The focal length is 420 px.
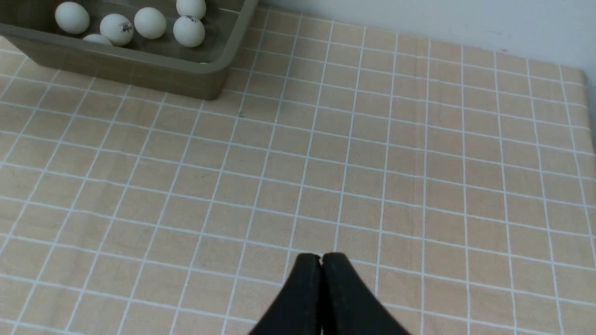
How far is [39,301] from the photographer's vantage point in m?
0.410

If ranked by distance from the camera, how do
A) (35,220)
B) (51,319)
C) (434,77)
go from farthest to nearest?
(434,77)
(35,220)
(51,319)

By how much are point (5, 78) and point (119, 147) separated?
0.187 m

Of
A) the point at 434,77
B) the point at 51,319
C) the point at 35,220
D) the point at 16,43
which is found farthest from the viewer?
the point at 434,77

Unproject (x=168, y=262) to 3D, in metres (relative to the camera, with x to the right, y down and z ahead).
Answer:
(-0.143, 0.090, 0.437)

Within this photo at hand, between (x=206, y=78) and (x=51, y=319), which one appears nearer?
(x=51, y=319)

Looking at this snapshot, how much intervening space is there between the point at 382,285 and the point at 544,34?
42.6 centimetres

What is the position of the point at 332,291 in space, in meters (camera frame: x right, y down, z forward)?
(0.006, 0.026, 0.093)

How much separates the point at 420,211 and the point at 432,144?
97mm

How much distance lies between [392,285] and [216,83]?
1.000 ft

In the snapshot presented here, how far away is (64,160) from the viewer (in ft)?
1.591

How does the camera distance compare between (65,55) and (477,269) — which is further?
(65,55)

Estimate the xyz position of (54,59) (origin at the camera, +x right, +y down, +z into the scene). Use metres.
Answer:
(-0.306, -0.140, 0.515)

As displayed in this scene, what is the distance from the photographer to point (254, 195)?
1.580ft

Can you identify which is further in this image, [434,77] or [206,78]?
[434,77]

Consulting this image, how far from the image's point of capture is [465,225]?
19.01 inches

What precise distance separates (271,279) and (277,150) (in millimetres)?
158

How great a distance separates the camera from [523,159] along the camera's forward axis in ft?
1.751

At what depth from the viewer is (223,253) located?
0.446 m

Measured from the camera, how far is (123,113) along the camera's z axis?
1.710ft

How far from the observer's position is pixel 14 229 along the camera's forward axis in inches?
17.40

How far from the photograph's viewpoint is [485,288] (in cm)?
44.9

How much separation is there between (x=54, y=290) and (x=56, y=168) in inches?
5.52
